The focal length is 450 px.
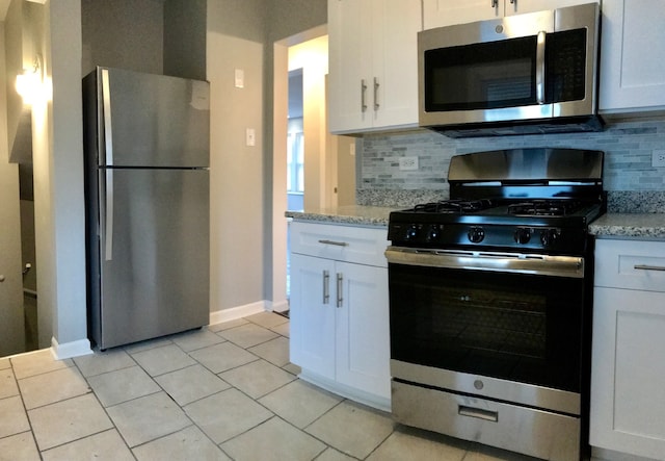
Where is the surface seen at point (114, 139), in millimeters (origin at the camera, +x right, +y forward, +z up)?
(-1254, 2611, 521)

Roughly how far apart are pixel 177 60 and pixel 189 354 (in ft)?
7.17

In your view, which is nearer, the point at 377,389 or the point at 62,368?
the point at 377,389

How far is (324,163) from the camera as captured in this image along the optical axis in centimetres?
548

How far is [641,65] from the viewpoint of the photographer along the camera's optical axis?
167cm

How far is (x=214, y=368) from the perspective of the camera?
2492 mm

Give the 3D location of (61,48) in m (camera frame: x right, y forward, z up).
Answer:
(-1.50, 2.51, 1.01)

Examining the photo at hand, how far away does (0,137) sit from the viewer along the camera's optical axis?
395 cm

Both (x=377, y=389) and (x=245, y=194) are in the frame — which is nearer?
(x=377, y=389)

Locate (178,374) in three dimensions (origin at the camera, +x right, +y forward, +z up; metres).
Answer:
(-0.83, 2.42, -0.77)

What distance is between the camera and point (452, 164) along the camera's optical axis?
2.33 meters

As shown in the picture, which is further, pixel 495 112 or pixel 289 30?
pixel 289 30

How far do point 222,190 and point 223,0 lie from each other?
1.33 m

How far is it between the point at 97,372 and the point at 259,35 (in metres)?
2.54

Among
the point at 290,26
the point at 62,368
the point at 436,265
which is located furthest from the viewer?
the point at 290,26

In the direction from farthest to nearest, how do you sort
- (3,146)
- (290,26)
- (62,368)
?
(3,146)
(290,26)
(62,368)

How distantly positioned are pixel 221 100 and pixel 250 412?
2163 millimetres

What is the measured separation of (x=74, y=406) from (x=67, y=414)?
3.0 inches

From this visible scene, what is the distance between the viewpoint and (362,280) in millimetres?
2000

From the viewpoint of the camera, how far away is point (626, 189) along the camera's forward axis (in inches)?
75.5

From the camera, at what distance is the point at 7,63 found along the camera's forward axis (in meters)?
3.88

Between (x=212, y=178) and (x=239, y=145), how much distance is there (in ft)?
1.11

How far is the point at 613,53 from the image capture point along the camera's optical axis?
5.60 ft
